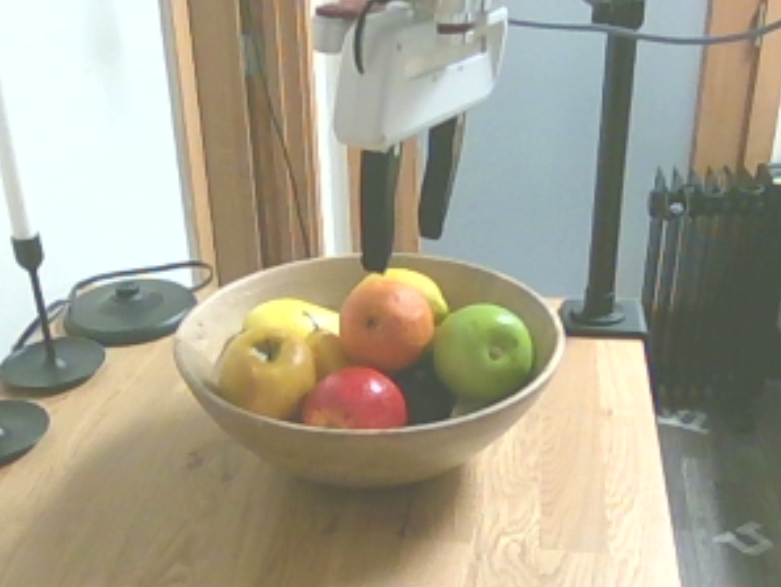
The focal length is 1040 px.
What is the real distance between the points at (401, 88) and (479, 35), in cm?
13.3
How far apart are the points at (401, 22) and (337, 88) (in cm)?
5.4
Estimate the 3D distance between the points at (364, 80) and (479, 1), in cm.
9.8
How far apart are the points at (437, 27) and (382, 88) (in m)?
0.07
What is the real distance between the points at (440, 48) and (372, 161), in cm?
8.6
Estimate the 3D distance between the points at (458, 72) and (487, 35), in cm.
5.4
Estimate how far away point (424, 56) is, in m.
0.66
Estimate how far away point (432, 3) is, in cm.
64.6
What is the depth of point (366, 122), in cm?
63.4
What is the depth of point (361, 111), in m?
0.63
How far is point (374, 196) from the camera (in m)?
0.70
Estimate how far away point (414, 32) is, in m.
0.63
